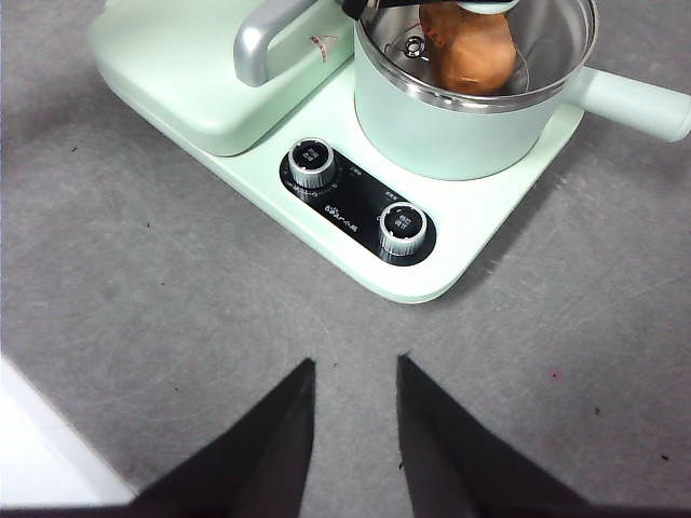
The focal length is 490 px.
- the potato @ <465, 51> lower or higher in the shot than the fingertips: Higher
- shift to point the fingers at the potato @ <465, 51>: Right: 7.3 centimetres, up: 8.2 centimetres
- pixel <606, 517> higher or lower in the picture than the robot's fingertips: Lower
